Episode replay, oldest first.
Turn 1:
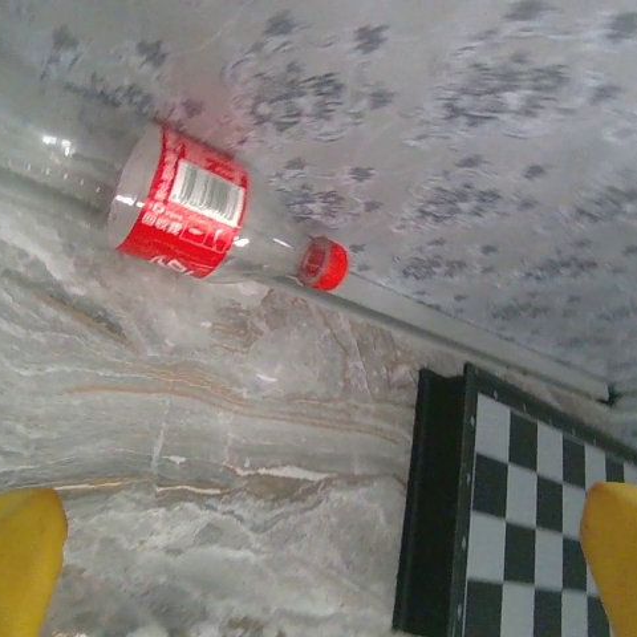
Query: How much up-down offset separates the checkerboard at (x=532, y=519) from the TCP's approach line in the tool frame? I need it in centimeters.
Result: 22.8 cm down
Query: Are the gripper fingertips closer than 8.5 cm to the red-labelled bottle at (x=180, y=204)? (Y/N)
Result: N
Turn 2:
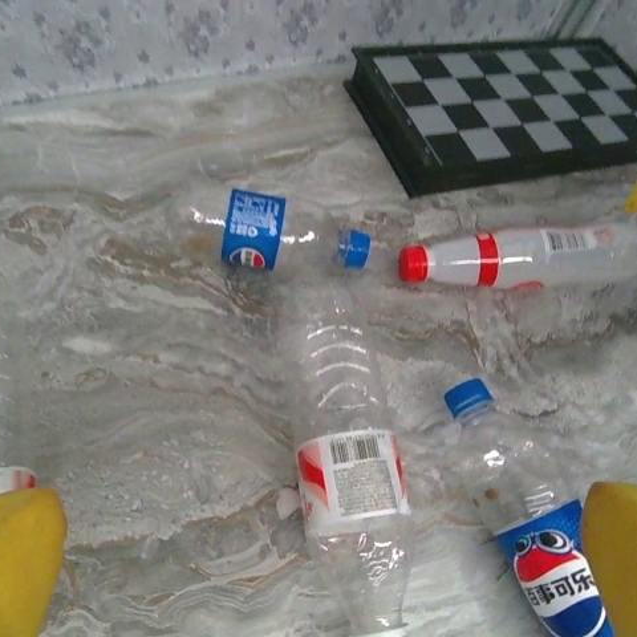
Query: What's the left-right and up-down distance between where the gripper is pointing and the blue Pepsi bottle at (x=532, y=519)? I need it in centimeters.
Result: 12.7 cm right, 16.7 cm down
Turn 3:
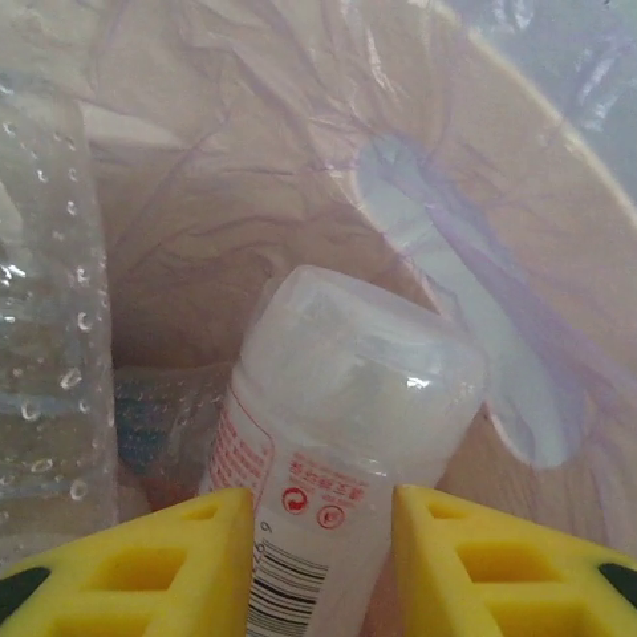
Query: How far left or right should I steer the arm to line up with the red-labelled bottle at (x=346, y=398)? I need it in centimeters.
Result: 0.5 cm right
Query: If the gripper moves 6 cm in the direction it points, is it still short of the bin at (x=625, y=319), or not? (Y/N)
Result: N
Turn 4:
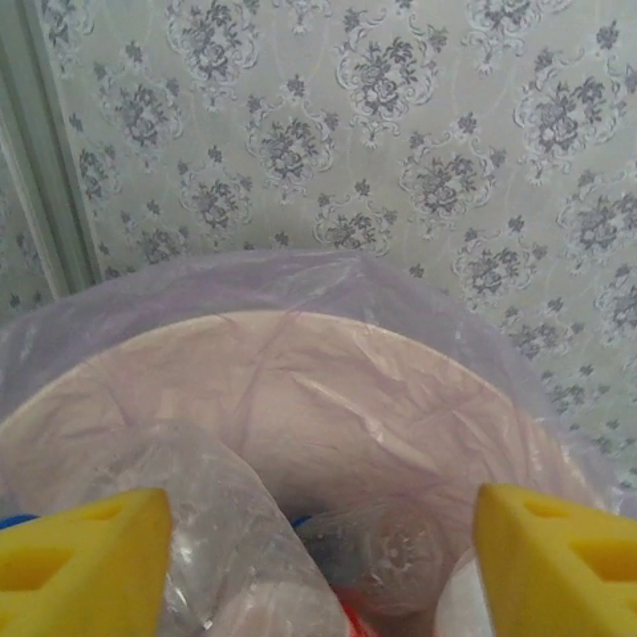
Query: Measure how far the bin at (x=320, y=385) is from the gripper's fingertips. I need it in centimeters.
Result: 19.4 cm
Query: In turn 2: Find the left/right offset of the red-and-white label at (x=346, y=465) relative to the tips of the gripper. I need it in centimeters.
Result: 1.6 cm right
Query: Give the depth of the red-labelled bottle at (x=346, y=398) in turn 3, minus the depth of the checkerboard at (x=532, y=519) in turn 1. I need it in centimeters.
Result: -27.9 cm
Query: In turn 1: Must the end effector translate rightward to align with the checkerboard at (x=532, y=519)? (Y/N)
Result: Y
